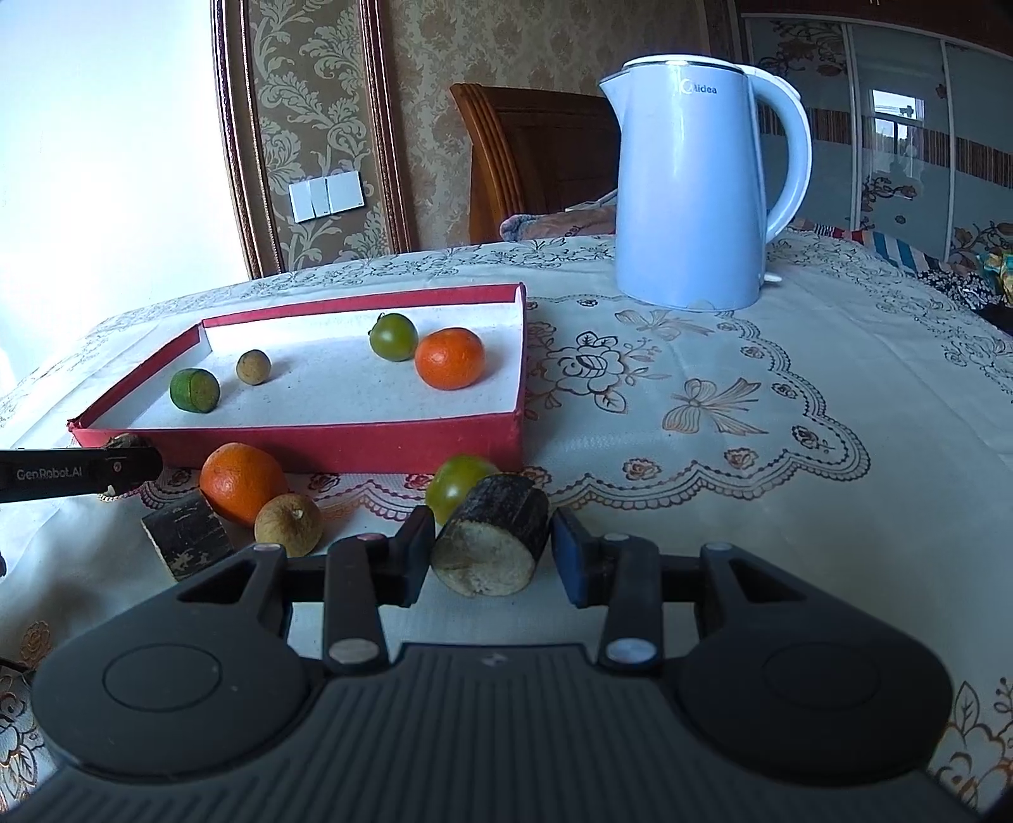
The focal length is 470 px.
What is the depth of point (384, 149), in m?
0.999
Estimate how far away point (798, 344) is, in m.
0.306
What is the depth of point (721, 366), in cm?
28.9
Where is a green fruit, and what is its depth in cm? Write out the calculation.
Pixel: (392, 338)
Edges: (386, 359), (401, 315)
Apparent size = √((401 - 386)² + (359 - 315)²) = 46 px
Actual size ≈ 3.2 cm
Distance = focal length · actual size / apparent size = 470 · 3.2 / 46 = 32.7 cm
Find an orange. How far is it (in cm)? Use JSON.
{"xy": [240, 478], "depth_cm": 18.4}
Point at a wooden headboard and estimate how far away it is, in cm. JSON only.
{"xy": [543, 149], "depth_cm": 125.5}
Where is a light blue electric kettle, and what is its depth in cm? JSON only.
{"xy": [694, 226], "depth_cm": 35.9}
